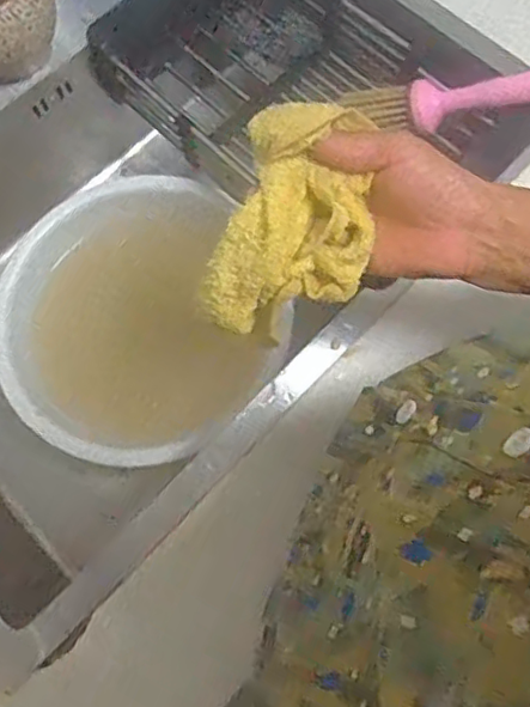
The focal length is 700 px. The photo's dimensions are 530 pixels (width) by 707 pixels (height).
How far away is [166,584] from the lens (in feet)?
1.691

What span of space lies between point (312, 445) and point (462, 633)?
324mm

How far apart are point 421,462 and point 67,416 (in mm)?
448

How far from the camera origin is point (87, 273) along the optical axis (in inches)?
26.60

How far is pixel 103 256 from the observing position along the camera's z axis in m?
0.683

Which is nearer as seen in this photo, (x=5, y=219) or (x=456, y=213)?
(x=456, y=213)

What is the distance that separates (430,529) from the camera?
25.0 centimetres

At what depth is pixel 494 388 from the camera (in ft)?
1.013

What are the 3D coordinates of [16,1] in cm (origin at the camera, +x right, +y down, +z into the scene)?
(-20.4, -28.9, 53.9)

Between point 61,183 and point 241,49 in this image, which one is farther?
point 61,183

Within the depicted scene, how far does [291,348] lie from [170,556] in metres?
0.199

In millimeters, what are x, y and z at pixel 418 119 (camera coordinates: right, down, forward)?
(143, -222, 635)

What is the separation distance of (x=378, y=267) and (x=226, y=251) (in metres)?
0.088

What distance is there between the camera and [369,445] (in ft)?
1.159

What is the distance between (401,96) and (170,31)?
25.5cm

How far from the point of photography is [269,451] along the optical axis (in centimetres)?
53.5

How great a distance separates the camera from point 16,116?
74.3 centimetres

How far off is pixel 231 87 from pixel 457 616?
0.622 metres

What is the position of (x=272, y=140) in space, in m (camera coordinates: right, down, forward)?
(0.004, -0.114, 0.360)

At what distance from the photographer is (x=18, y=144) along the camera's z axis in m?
0.758

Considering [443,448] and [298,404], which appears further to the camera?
[298,404]

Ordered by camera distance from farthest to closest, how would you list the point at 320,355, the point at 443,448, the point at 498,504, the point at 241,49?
the point at 241,49, the point at 320,355, the point at 443,448, the point at 498,504

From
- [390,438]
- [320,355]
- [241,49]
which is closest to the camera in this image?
[390,438]
